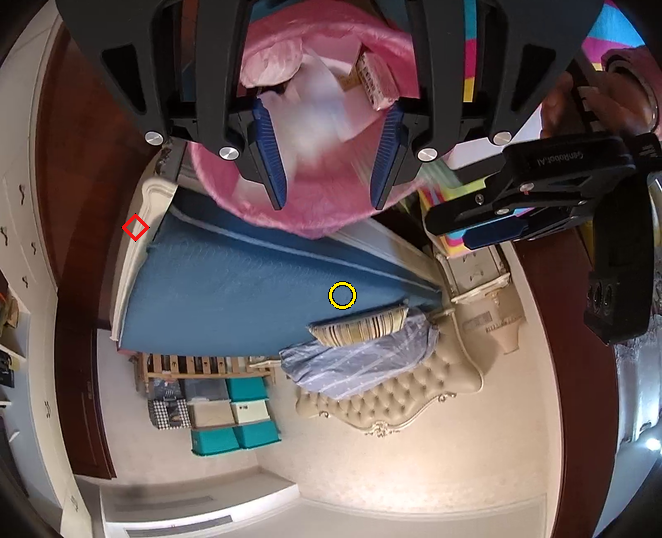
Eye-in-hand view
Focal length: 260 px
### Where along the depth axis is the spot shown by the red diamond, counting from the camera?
20.8 in

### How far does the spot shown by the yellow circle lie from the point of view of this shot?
40.5 in

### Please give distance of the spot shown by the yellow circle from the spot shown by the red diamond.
31.1 in

